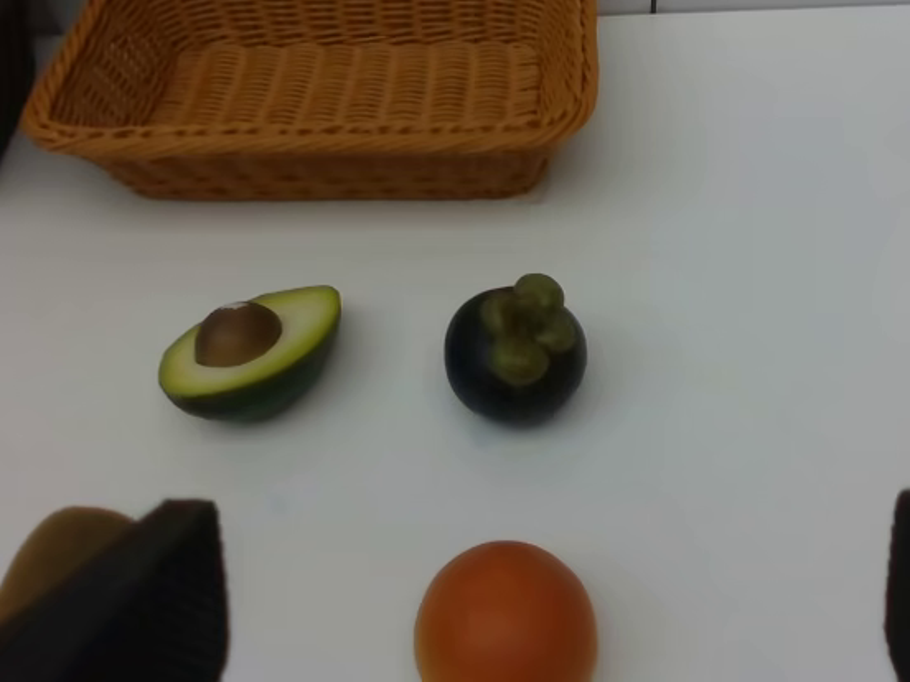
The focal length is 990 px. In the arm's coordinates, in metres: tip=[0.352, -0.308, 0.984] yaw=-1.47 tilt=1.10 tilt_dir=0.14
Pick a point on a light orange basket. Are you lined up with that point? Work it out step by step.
Light orange basket: pixel (312, 163)
Going straight down, the gripper lands: below the image
Gap right in the image ≈ -0.133 m
Gap up in the image ≈ 0.343 m
Image right, in the arm's axes = (cos(yaw), sin(yaw)) = (cos(-1.47), sin(-1.47)) = (0.101, -0.995)
Image up, in the arm's axes = (-sin(yaw), cos(yaw)) = (0.995, 0.101)
Move = gap right · image right + gap up · image up = -0.133 · (0.101, -0.995) + 0.343 · (0.995, 0.101) = (0.328, 0.167) m
Target = tip + move = (0.352, -0.308) + (0.328, 0.167) = (0.680, -0.141) m
Length of the move = √(0.328² + 0.167²) = 0.368 m
Lined up (within 0.02 m)? 0.368 ≥ 0.02, so no
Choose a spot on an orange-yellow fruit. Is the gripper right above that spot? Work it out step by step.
Orange-yellow fruit: pixel (501, 611)
Going straight down, the gripper lands: below the image
Gap right in the image ≈ -0.027 m
Gap up in the image ≈ 0.082 m
Image right, in the arm's axes = (cos(yaw), sin(yaw)) = (cos(-1.47), sin(-1.47)) = (0.101, -0.995)
Image up, in the arm's axes = (-sin(yaw), cos(yaw)) = (0.995, 0.101)
Move = gap right · image right + gap up · image up = -0.027 · (0.101, -0.995) + 0.082 · (0.995, 0.101) = (0.079, 0.035) m
Target = tip + move = (0.352, -0.308) + (0.079, 0.035) = (0.431, -0.273) m
Length of the move = √(0.079² + 0.035²) = 0.086 m
Lined up (within 0.02 m)? 0.086 ≥ 0.02, so no
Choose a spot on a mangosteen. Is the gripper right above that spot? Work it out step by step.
Mangosteen: pixel (515, 348)
Going straight down, the gripper lands: below the image
Gap right in the image ≈ -0.023 m
Gap up in the image ≈ 0.197 m
Image right, in the arm's axes = (cos(yaw), sin(yaw)) = (cos(-1.47), sin(-1.47)) = (0.101, -0.995)
Image up, in the arm's axes = (-sin(yaw), cos(yaw)) = (0.995, 0.101)
Move = gap right · image right + gap up · image up = -0.023 · (0.101, -0.995) + 0.197 · (0.995, 0.101) = (0.194, 0.043) m
Target = tip + move = (0.352, -0.308) + (0.194, 0.043) = (0.546, -0.265) m
Length of the move = √(0.194² + 0.043²) = 0.199 m
Lined up (within 0.02 m)? 0.199 ≥ 0.02, so no
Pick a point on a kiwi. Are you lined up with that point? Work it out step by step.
Kiwi: pixel (58, 552)
Going straight down, the gripper lands: below the image
Gap right in the image ≈ -0.189 m
Gap up in the image ≈ 0.112 m
Image right, in the arm's axes = (cos(yaw), sin(yaw)) = (cos(-1.47), sin(-1.47)) = (0.101, -0.995)
Image up, in the arm's axes = (-sin(yaw), cos(yaw)) = (0.995, 0.101)
Move = gap right · image right + gap up · image up = -0.189 · (0.101, -0.995) + 0.112 · (0.995, 0.101) = (0.092, 0.199) m
Target = tip + move = (0.352, -0.308) + (0.092, 0.199) = (0.444, -0.109) m
Length of the move = √(0.092² + 0.199²) = 0.219 m
Lined up (within 0.02 m)? 0.219 ≥ 0.02, so no
